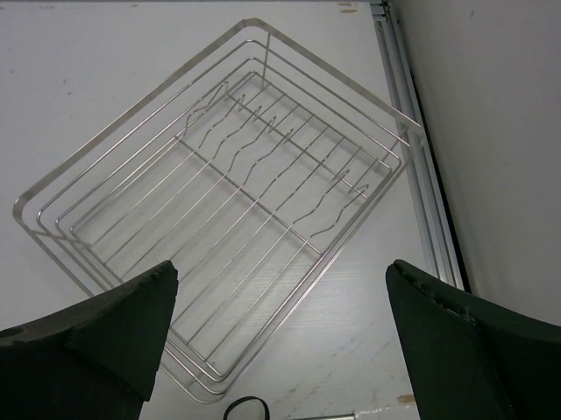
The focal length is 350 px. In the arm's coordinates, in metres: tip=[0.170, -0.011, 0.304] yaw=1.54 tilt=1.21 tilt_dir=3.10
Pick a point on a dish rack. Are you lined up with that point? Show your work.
Dish rack: pixel (254, 199)
Spot straight below the gripper: (273, 319)
Error right in the image ≈ -0.028 m
Error up in the image ≈ 0.167 m
Image right, in the arm's axes = (cos(yaw), sin(yaw)) = (cos(1.54), sin(1.54)) = (0.031, 1.000)
Image up, in the arm's axes = (-sin(yaw), cos(yaw)) = (-1.000, 0.031)
Move = error right · image right + error up · image up = -0.028 · (0.031, 1.000) + 0.167 · (-1.000, 0.031) = (-0.168, -0.023) m
Target = tip + move = (0.170, -0.011) + (-0.168, -0.023) = (0.002, -0.034) m
Length of the move = √((-0.168)² + (-0.023)²) = 0.170 m
Lined up (within 0.02 m)? 0.170 ≥ 0.02, so no
